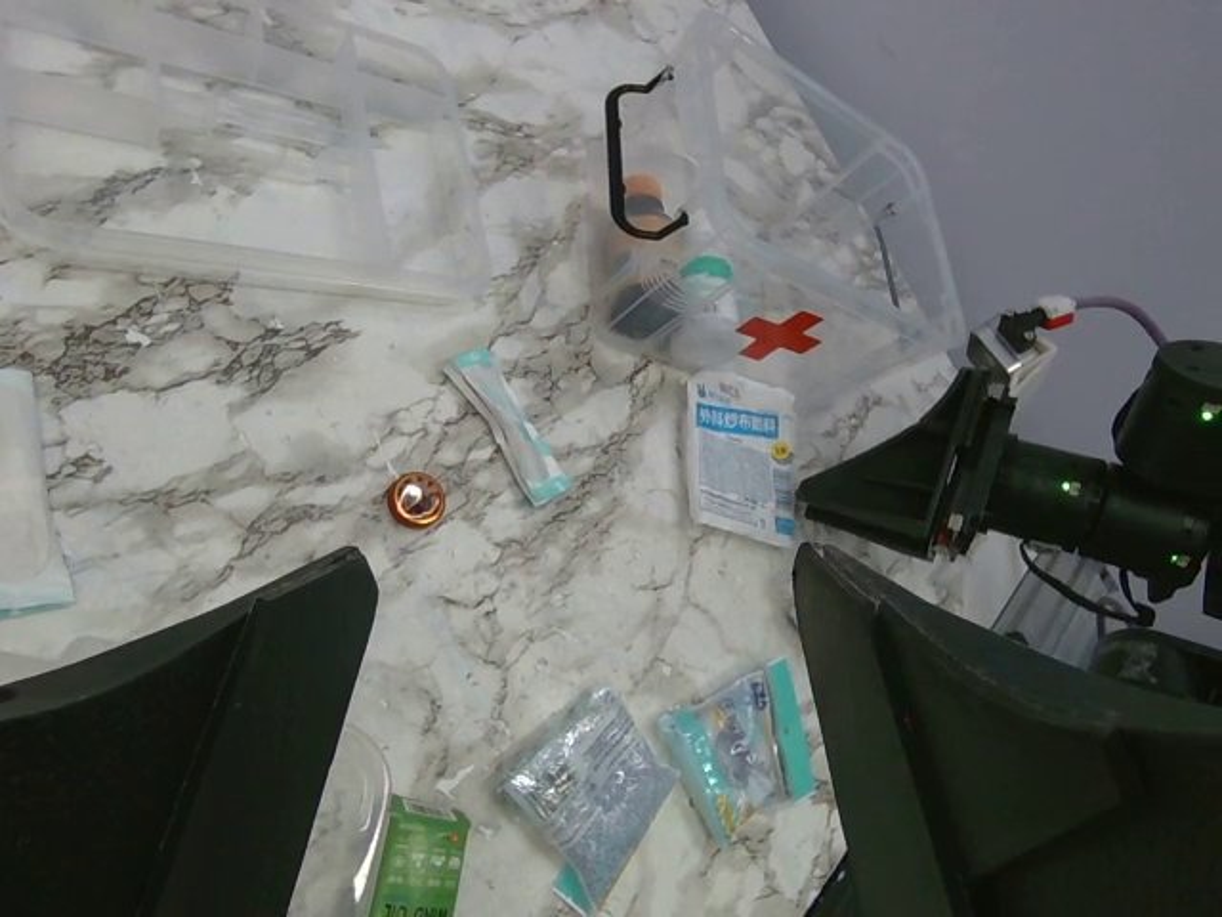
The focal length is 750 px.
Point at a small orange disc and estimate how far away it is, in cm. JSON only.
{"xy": [417, 495], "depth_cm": 34.0}
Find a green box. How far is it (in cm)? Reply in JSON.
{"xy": [426, 839], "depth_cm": 27.9}
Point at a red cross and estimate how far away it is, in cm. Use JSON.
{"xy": [787, 335], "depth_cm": 44.5}
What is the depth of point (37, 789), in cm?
6.3
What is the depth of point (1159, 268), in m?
0.63
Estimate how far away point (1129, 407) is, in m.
0.39
